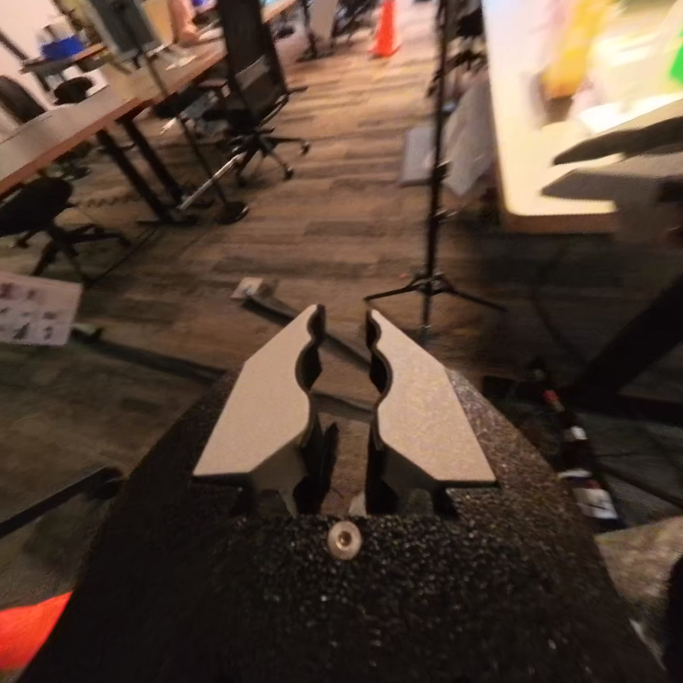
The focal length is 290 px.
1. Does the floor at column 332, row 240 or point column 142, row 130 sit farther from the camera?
That would be point column 142, row 130.
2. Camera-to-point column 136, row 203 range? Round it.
The camera is 2.5 m from point column 136, row 203.
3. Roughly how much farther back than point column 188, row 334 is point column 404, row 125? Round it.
Point column 404, row 125 is 0.9 m farther back.
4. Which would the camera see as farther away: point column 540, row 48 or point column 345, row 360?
The more distant is point column 345, row 360.
